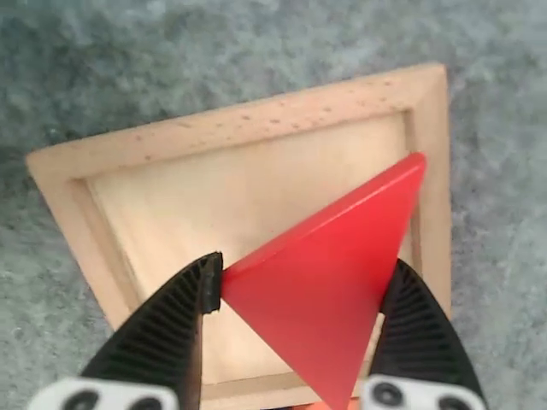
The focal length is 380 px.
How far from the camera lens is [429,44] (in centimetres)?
11.9

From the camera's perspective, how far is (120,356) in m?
0.081

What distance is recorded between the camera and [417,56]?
0.120m

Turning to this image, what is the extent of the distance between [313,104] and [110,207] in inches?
2.97

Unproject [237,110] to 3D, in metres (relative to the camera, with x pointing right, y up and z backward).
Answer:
(-0.014, 0.029, -0.116)

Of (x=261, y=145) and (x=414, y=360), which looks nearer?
(x=414, y=360)

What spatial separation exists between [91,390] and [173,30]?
0.095 metres

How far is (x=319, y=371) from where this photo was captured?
13.1 cm

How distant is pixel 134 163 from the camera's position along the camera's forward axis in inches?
4.74

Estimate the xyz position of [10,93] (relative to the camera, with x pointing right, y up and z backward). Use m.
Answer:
(-0.083, 0.034, -0.118)

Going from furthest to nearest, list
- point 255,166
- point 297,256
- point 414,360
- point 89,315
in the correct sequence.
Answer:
point 89,315, point 255,166, point 297,256, point 414,360

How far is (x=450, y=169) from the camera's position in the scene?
5.26 inches

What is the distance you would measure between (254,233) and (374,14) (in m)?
0.080

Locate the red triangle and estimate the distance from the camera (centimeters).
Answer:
(328, 255), 10.8 centimeters

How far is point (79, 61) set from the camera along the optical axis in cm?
11.5

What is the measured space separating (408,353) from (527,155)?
0.290ft

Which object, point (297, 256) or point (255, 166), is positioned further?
point (255, 166)

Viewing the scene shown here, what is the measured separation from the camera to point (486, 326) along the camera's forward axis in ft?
0.530
